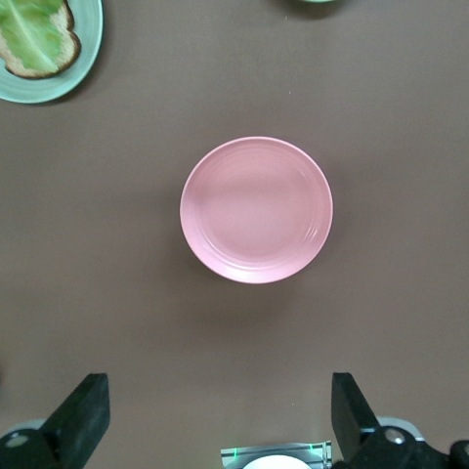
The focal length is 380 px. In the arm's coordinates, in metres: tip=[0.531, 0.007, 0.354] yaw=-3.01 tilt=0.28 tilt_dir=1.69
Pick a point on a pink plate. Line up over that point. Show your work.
Pink plate: at (256, 209)
Going straight down, the gripper lands at: (238, 186)
Offset right in the image ≈ 0.024 m
Offset up in the image ≈ -0.031 m
Image right, in the arm's axes = (cos(yaw), sin(yaw)) = (cos(-3.01), sin(-3.01)) = (-0.991, -0.131)
Image up, in the arm's axes = (-sin(yaw), cos(yaw)) = (0.131, -0.991)
Move = offset right * image right + offset up * image up = 0.024 * (-0.991, -0.131) + (-0.031) * (0.131, -0.991) = (-0.028, 0.028) m
Goal = tip + move = (0.531, 0.007) + (-0.028, 0.028) = (0.503, 0.035) m
Length of the move = sqrt((-0.028)^2 + 0.028^2) = 0.040 m
Lined up before the move (within 0.02 m)? 0.040 >= 0.02, so no
